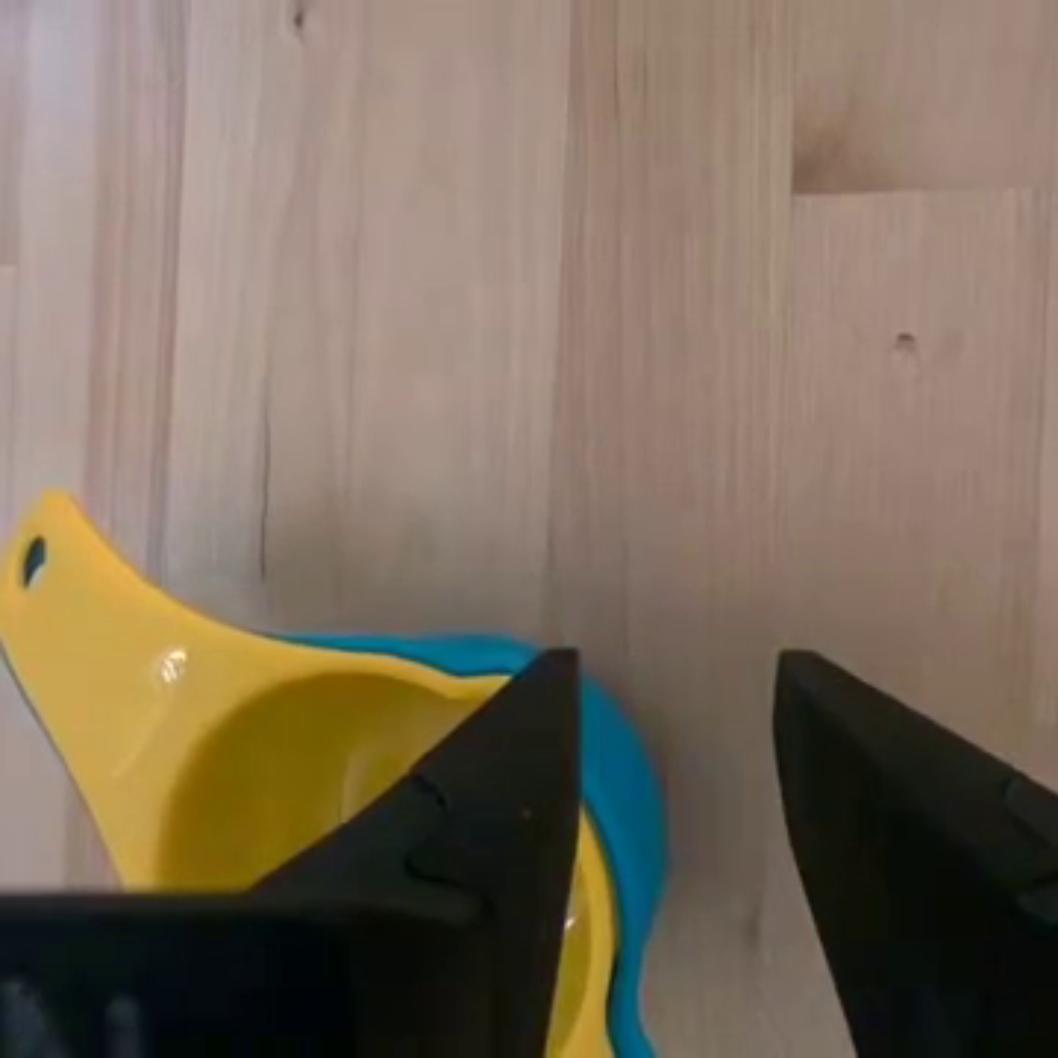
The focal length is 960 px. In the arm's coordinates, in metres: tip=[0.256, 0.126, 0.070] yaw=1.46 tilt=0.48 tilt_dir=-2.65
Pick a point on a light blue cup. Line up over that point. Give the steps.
Light blue cup: at (621, 794)
Where the gripper would land: (780, 634)
Offset right in the image ≈ -0.024 m
Offset up in the image ≈ -0.027 m
Image right, in the arm's axes = (cos(yaw), sin(yaw)) = (cos(1.46), sin(1.46)) = (0.111, 0.994)
Image up, in the arm's axes = (-sin(yaw), cos(yaw)) = (-0.994, 0.111)
Move = offset right · image right + offset up · image up = -0.024 · (0.111, 0.994) + (-0.027) · (-0.994, 0.111) = (0.024, -0.027) m
Goal = tip + move = (0.256, 0.126) + (0.024, -0.027) = (0.280, 0.099) m
Length of the move = √(0.024² + (-0.027)²) = 0.036 m
Lined up before moving (within 0.02 m)? 0.036 ≥ 0.02, so no
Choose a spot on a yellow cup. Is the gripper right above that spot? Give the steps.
Yellow cup: at (301, 780)
Where the gripper would land: (780, 634)
Offset right in the image ≈ -0.080 m
Offset up in the image ≈ -0.025 m
Image right, in the arm's axes = (cos(yaw), sin(yaw)) = (cos(1.46), sin(1.46)) = (0.111, 0.994)
Image up, in the arm's axes = (-sin(yaw), cos(yaw)) = (-0.994, 0.111)
Move = offset right · image right + offset up · image up = -0.080 · (0.111, 0.994) + (-0.025) · (-0.994, 0.111) = (0.016, -0.082) m
Goal = tip + move = (0.256, 0.126) + (0.016, -0.082) = (0.272, 0.044) m
Length of the move = √(0.016² + (-0.082)²) = 0.084 m
Lined up (within 0.02 m)? 0.084 ≥ 0.02, so no
